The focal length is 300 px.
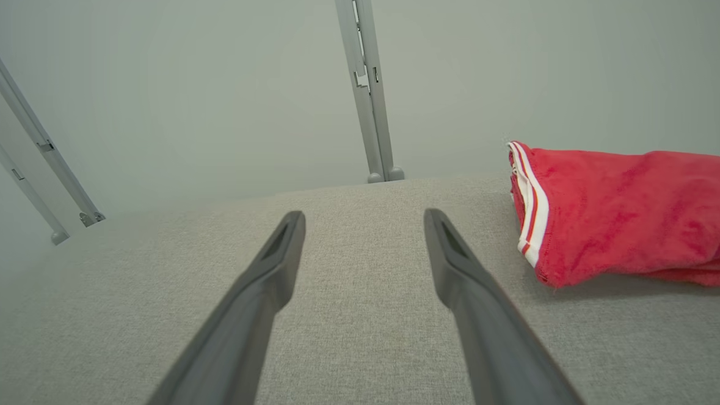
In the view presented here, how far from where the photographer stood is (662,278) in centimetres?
22.9

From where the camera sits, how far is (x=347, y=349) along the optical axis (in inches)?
9.24

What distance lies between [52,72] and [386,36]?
88.6cm

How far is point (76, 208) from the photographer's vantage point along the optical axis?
36.91 inches

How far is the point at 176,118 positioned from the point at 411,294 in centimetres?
79.8

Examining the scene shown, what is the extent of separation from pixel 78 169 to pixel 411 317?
45.03 inches

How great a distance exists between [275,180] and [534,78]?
0.685 meters

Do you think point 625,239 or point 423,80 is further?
point 423,80

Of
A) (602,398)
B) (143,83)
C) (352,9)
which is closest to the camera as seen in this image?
(602,398)

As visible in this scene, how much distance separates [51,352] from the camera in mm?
294

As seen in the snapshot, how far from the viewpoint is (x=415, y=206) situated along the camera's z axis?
389 millimetres

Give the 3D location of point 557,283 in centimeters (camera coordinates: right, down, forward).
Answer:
(14.4, 5.9, 22.0)

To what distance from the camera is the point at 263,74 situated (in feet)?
2.295

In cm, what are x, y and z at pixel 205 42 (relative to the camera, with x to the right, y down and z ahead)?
(-36.0, -37.3, 67.1)

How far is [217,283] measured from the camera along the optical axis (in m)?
0.330

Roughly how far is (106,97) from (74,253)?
0.502m

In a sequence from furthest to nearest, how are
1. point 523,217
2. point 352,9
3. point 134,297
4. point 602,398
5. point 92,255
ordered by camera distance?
1. point 352,9
2. point 92,255
3. point 134,297
4. point 523,217
5. point 602,398

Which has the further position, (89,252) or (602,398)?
(89,252)

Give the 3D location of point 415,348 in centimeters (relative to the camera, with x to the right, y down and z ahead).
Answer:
(4.1, 10.8, 22.6)

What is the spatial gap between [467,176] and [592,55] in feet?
1.530

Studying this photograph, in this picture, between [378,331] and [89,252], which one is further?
[89,252]

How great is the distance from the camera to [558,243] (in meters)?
0.230

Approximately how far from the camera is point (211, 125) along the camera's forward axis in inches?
30.53
